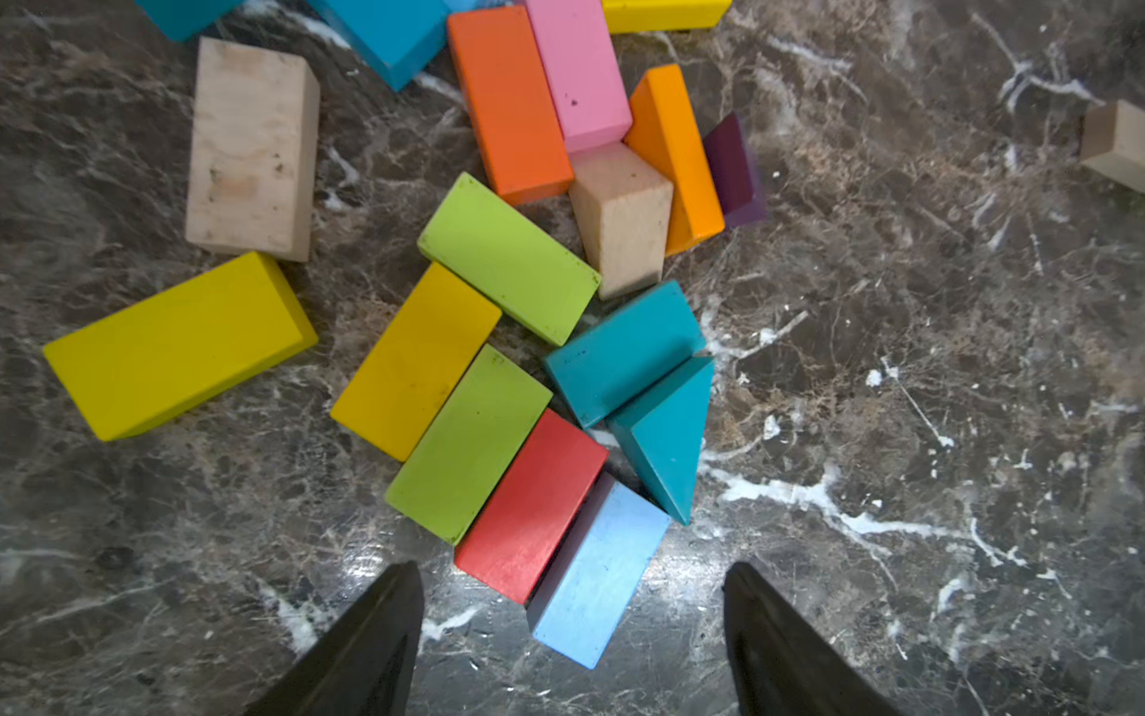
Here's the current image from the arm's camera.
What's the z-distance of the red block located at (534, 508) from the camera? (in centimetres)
Looks like 14.4 centimetres.

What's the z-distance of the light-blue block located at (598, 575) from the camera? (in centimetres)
Looks like 15.1 centimetres.

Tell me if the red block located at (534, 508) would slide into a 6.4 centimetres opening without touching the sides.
Yes

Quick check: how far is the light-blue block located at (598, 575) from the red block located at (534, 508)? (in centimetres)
Approximately 3.6 centimetres.

